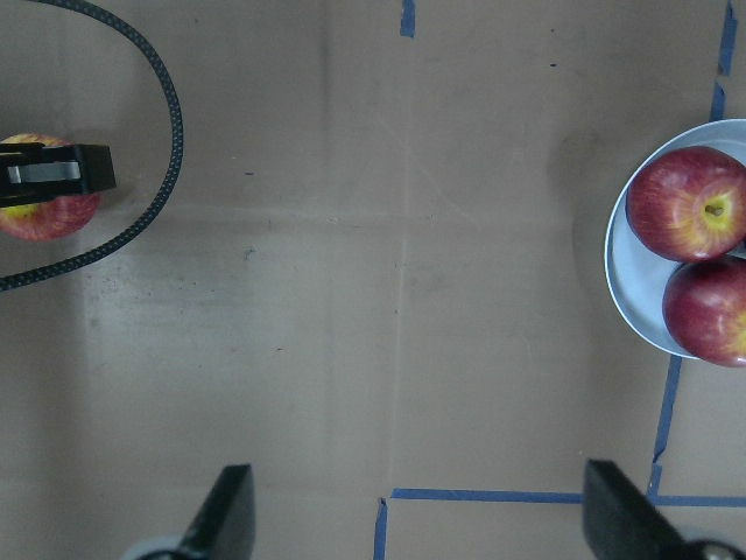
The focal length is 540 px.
Check whether the apple at [688, 197] sits less than 0.2 meters away from the jaw tips. Return a boolean. False
What's the planar correction from the current tool axis to the plate at [638, 274] (m)? Use a full sentence. The end effector points straight at the plate at [638, 274] after shifting 0.193 meters right and 0.035 meters up.
